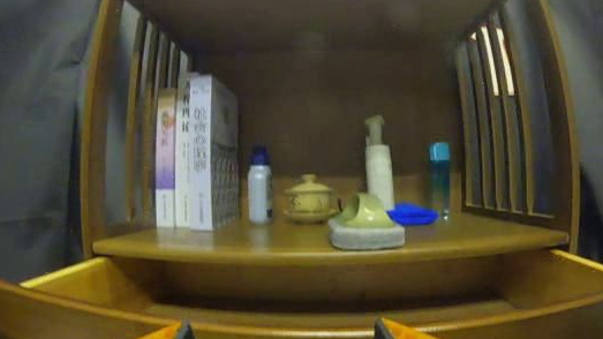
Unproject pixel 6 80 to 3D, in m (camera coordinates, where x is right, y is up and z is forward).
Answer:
(-0.781, 0.274, 0.752)

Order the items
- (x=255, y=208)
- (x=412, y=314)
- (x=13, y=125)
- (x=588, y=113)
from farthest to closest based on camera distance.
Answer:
(x=588, y=113), (x=13, y=125), (x=255, y=208), (x=412, y=314)

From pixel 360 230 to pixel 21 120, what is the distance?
94.5cm

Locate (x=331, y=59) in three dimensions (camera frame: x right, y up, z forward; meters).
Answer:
(0.061, 0.248, 0.714)

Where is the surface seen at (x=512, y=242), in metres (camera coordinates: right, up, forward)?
(0.219, -0.086, 0.341)

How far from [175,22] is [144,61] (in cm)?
9.2

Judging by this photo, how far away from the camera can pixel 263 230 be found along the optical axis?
1.696ft

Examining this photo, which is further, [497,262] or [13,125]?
[13,125]

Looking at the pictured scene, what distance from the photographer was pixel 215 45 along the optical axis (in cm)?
65.7

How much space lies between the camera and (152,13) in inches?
19.52

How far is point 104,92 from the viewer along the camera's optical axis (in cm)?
38.4

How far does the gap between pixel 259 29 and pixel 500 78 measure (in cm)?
39.9

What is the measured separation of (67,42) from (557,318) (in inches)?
51.68

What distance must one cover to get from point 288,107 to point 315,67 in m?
0.11

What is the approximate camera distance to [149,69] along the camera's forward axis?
51.5 centimetres

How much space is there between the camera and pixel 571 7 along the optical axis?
111.1 centimetres

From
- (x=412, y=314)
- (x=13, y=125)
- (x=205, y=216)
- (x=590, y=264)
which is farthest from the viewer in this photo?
(x=13, y=125)

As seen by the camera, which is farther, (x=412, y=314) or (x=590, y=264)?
(x=412, y=314)

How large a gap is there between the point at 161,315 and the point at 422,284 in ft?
1.14

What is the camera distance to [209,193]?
0.51 m

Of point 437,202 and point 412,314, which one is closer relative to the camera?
point 412,314

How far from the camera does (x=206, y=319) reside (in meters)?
0.41

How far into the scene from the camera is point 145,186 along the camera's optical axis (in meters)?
0.51
